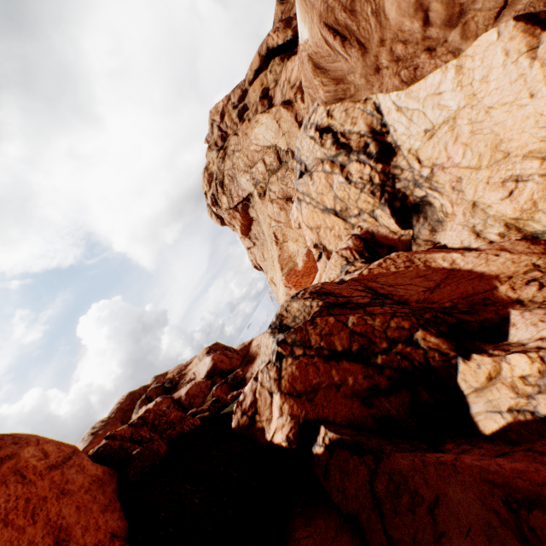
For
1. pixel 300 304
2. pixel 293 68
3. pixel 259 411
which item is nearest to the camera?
pixel 259 411

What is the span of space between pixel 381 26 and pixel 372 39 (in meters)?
0.61

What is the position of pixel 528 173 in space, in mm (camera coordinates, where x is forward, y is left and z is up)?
(8336, -7802, 3035)

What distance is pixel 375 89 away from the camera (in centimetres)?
1291

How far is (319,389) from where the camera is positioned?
24.5ft

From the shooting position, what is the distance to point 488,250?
28.7ft

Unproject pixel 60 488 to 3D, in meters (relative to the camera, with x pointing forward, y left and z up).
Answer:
(6.41, 4.97, -5.05)

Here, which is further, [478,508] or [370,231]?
[370,231]

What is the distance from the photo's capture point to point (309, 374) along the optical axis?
7758 mm

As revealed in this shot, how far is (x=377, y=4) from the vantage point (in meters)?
10.4

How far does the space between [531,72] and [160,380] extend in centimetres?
6443

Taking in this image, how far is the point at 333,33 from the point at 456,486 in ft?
51.9

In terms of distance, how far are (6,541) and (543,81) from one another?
670 inches

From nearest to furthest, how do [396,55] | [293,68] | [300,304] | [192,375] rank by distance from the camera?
1. [300,304]
2. [396,55]
3. [293,68]
4. [192,375]

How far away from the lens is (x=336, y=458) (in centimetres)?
609

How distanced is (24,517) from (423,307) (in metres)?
10.9

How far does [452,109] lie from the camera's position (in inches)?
419

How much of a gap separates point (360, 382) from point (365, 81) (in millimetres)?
13230

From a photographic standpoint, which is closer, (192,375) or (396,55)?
(396,55)

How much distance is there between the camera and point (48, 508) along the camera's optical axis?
6.00 m

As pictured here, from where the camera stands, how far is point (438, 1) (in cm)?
922

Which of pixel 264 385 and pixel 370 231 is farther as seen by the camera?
pixel 370 231

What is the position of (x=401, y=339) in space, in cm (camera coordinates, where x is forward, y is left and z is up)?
(744, -350, -183)
